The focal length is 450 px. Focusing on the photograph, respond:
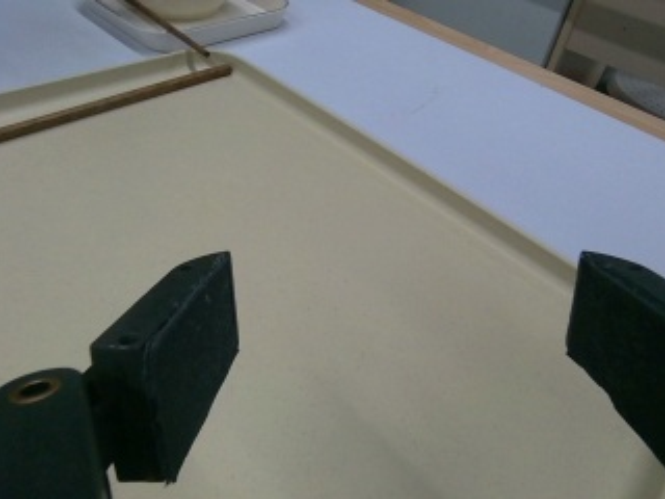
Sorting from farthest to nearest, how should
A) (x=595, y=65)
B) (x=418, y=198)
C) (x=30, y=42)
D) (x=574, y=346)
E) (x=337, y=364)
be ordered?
(x=595, y=65), (x=30, y=42), (x=418, y=198), (x=337, y=364), (x=574, y=346)

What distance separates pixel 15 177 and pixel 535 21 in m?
1.430

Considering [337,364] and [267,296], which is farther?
[267,296]

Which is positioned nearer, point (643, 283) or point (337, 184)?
point (643, 283)

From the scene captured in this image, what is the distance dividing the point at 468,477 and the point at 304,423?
0.201ft

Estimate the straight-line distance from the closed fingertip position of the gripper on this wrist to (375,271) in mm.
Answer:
109

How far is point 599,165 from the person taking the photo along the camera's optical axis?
12.05 inches

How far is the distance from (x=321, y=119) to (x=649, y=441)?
10.55 inches

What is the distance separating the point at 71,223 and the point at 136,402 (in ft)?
0.636

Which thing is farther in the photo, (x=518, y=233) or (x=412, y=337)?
(x=518, y=233)

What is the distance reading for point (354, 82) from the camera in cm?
36.5

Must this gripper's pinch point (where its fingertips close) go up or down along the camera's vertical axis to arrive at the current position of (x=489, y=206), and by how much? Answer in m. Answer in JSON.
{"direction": "up", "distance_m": 0.032}

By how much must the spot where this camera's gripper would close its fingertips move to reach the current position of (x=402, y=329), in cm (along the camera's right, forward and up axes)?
(1.4, 8.6, -2.9)

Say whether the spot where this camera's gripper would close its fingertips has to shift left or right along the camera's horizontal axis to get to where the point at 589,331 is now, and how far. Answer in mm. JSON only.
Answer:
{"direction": "right", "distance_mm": 35}

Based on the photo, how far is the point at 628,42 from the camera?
45.90 inches

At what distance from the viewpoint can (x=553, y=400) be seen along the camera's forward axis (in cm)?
17.7

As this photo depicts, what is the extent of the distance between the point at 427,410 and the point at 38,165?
0.241 meters

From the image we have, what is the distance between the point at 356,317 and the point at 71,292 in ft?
0.403

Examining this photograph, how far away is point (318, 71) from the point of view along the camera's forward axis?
37.4 centimetres

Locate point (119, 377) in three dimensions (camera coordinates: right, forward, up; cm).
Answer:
(-3.0, 6.5, -1.8)

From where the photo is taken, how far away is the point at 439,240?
23.8 centimetres

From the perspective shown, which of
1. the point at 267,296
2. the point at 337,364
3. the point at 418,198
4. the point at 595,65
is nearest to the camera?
the point at 337,364

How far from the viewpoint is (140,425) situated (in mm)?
67

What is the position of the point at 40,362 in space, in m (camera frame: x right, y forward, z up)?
(-0.110, 0.178, -0.043)

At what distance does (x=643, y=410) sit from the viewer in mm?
74

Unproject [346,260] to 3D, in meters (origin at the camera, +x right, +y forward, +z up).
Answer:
(0.007, 0.224, -0.006)

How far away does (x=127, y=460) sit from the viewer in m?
0.069
